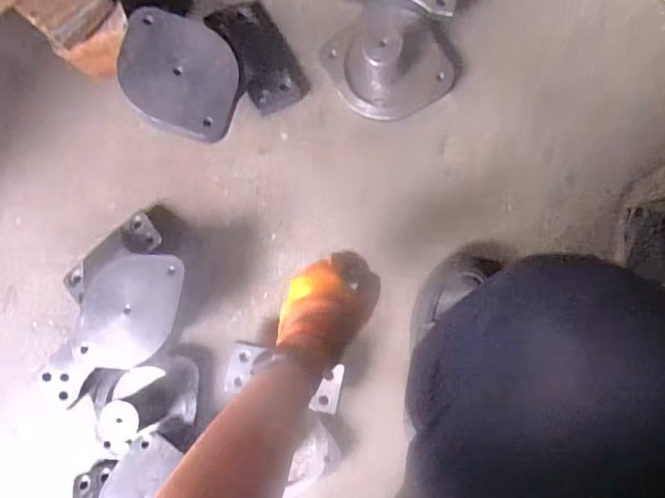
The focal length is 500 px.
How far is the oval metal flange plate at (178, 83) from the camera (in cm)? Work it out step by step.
Endpoints: (118, 56), (241, 93)
Actual size ≈ 15.3 cm
Size in the image = sqrt((241 - 118)^2 + (93 - 56)^2) = 128 px
Distance from the camera = focal length * actual size / size in the image = 500 * 15.3 / 128 = 59.8 cm
